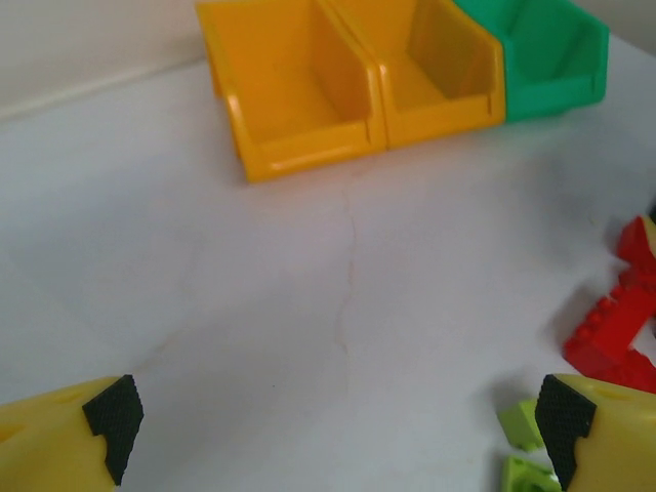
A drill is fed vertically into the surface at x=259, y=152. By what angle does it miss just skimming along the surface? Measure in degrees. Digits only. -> 40
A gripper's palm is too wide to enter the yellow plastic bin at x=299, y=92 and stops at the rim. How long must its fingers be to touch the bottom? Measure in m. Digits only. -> 0.074
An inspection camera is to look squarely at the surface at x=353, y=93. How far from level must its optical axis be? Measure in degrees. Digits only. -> 1
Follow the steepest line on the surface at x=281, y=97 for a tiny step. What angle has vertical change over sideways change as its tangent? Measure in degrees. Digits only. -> 2
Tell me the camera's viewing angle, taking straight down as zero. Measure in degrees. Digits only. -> 35
